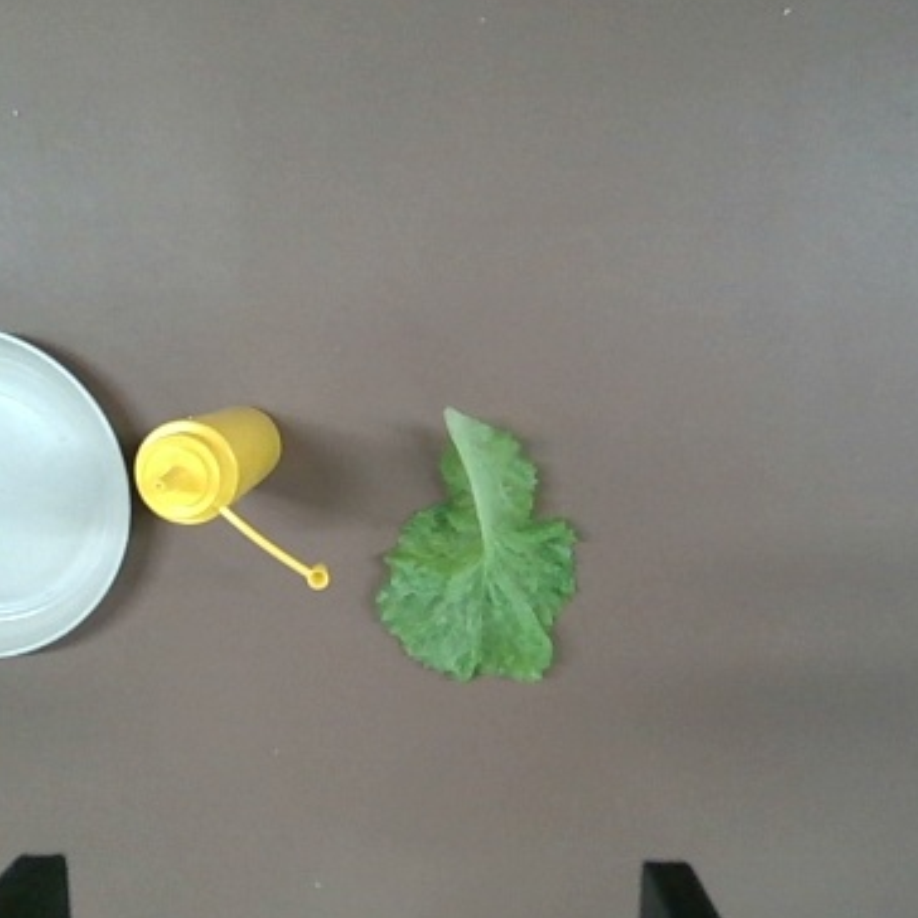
Q: Does the yellow squeeze bottle @ <200, 462> appear somewhere other than right of the photo's centre?
A: Yes.
Q: Swiping on a touchscreen showing this image from the leaf @ <475, 593> straight over to the yellow squeeze bottle @ <200, 462>, would the swipe go right or left?
A: Left.
Q: If the camera were rotated 180 degrees about its viewing axis, would the leaf @ <475, 593> appear to the right of the gripper?
A: No.
